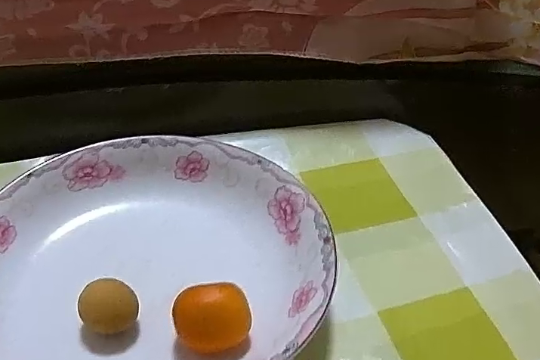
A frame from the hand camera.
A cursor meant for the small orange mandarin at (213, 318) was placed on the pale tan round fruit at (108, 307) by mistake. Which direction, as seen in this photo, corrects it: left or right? right
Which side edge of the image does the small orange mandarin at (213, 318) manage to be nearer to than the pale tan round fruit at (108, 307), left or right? right
